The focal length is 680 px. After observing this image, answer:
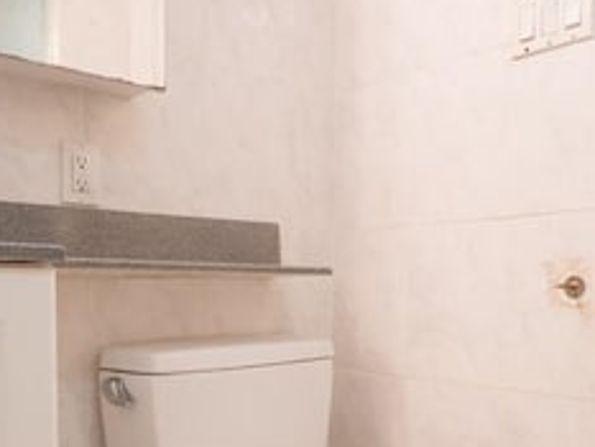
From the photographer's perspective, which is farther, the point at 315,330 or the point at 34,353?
the point at 315,330

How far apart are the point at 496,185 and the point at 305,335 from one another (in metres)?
0.56

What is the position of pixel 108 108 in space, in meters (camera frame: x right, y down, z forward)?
(-0.35, -0.20, 1.36)

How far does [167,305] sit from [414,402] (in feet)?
1.84

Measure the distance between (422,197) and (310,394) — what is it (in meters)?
0.48

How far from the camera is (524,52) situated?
129 cm

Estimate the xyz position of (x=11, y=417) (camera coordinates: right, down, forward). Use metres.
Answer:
(-0.31, 0.21, 0.73)

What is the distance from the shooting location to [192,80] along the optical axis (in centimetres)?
148

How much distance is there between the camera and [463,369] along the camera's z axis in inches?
52.3

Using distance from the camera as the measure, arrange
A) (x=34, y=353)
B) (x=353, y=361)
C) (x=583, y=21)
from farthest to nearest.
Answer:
(x=353, y=361), (x=583, y=21), (x=34, y=353)

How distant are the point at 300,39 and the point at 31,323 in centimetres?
109

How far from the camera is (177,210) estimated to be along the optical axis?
1.42 metres

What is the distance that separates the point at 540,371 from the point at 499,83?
0.55 metres

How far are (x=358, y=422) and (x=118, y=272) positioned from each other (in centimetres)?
70

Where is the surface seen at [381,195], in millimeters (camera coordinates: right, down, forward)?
(194, -53, 1550)

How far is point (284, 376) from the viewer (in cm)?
128

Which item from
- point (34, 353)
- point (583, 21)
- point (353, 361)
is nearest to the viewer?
point (34, 353)

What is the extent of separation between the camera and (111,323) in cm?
131

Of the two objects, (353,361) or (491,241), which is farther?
(353,361)

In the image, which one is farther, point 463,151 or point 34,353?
point 463,151

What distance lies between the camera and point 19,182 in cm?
125

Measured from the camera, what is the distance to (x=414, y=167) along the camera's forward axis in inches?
58.4

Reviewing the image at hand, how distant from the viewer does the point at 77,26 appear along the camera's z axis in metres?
1.25
